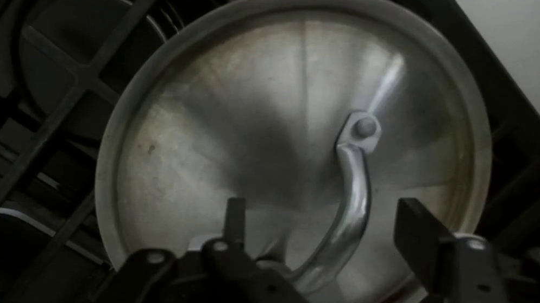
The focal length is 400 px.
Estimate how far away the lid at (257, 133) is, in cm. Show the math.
Actual size ≈ 18.5 cm
Endpoints: (115, 108), (490, 174)
Size in the image = sqrt((490 - 115)^2 + (174 - 108)^2) = 381 px
Distance from the camera = focal length * actual size / size in the image = 400 * 18.5 / 381 = 19.4 cm
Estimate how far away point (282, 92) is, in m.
0.18
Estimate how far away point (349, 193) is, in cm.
16.6
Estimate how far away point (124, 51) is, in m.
0.27
